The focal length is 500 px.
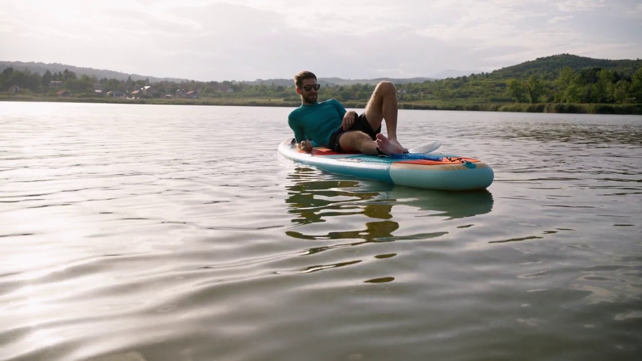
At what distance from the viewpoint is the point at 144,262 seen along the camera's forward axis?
3195mm

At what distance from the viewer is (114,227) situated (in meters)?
4.08

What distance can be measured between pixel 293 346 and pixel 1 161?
311 inches

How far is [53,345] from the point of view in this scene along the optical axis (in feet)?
6.82

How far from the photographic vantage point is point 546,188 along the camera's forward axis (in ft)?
20.7

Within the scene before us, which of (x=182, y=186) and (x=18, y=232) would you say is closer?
(x=18, y=232)

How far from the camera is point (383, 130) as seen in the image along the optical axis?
20.3 metres

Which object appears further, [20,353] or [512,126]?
[512,126]

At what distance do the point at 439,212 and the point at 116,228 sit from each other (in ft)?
9.50

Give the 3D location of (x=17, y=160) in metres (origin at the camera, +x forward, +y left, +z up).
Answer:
(8.34, 5.03, 0.34)

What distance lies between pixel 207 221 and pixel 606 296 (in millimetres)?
3001

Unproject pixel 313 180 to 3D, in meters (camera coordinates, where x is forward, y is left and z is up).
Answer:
(6.88, 0.11, 0.00)

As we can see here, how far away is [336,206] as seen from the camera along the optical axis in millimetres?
5051

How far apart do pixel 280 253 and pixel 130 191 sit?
2973mm

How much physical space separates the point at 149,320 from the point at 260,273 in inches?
31.4

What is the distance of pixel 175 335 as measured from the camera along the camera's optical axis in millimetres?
2170

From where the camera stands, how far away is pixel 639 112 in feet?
201

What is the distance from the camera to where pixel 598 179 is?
23.2 ft

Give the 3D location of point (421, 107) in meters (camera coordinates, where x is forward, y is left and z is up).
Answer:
(79.94, -15.92, 11.61)

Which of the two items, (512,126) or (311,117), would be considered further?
(512,126)

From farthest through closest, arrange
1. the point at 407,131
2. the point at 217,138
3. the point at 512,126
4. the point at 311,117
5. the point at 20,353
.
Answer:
the point at 512,126 → the point at 407,131 → the point at 217,138 → the point at 311,117 → the point at 20,353

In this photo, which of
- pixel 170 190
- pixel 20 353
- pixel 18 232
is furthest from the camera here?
pixel 170 190

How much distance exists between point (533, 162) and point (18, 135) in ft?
42.1
